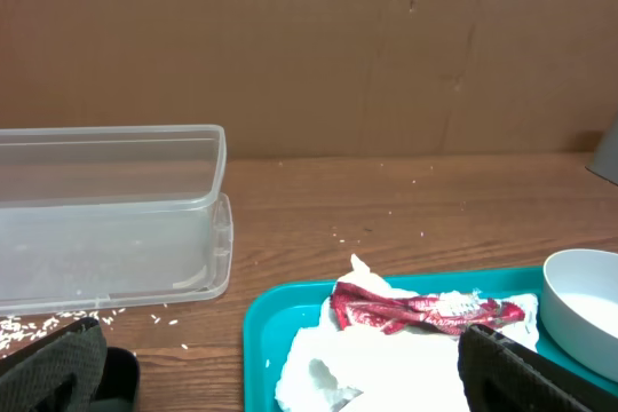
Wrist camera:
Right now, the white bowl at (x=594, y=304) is 36.3 cm from the gripper tips.
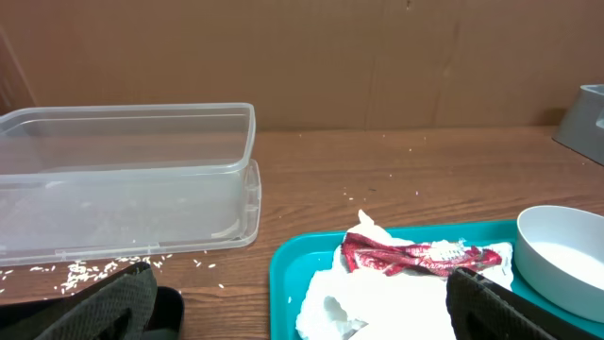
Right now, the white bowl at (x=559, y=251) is 36.3 cm from the gripper tips.
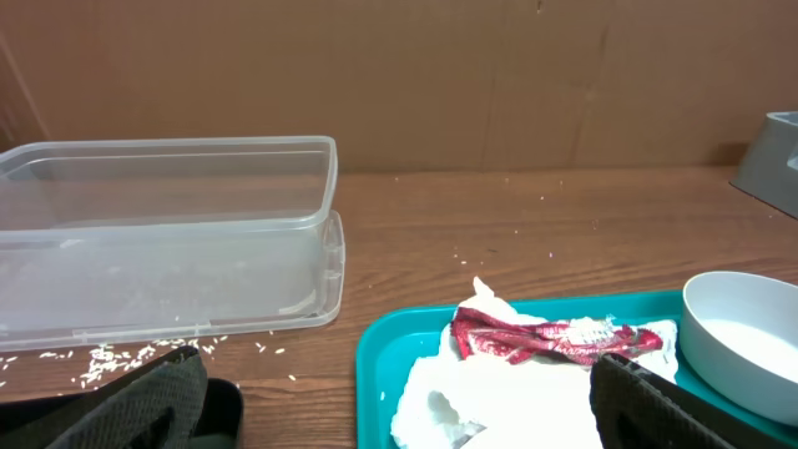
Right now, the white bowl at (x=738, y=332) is 36.3 cm from the gripper tips.
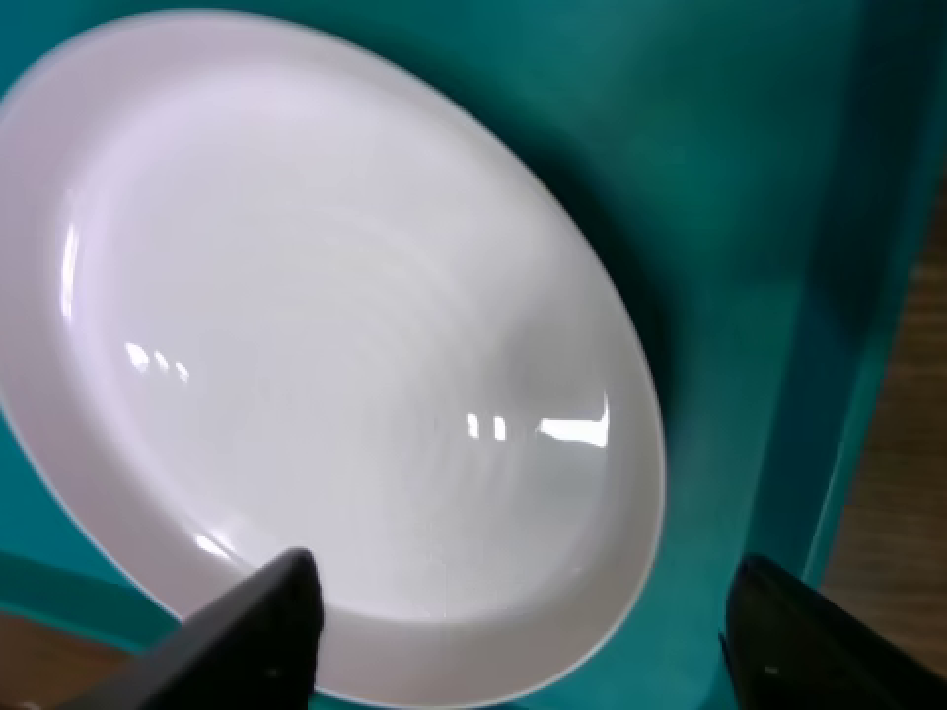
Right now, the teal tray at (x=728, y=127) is 9.2 cm from the gripper tips.
